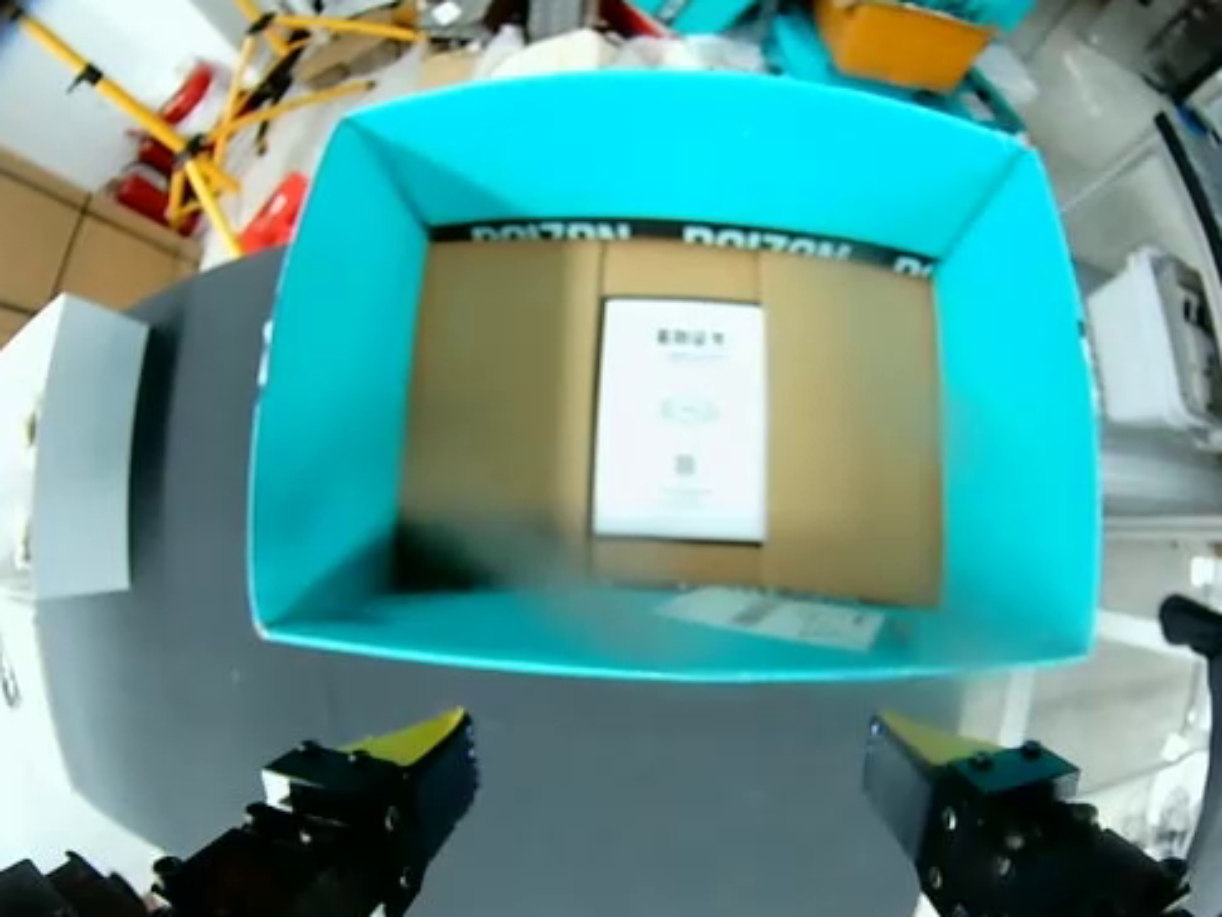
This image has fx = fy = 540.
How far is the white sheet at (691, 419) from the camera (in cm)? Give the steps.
True size ≈ 11.2 cm
Opposite edges: (596, 418), (765, 421)
Apparent size = √((765 − 596)² + (421 − 418)²) = 169 px
Distance = focal length × true size ÷ apparent size = 540 × 11.2 ÷ 169 = 35.8 cm
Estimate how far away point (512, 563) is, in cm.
34.6
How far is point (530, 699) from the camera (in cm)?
35.0
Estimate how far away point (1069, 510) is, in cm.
21.8
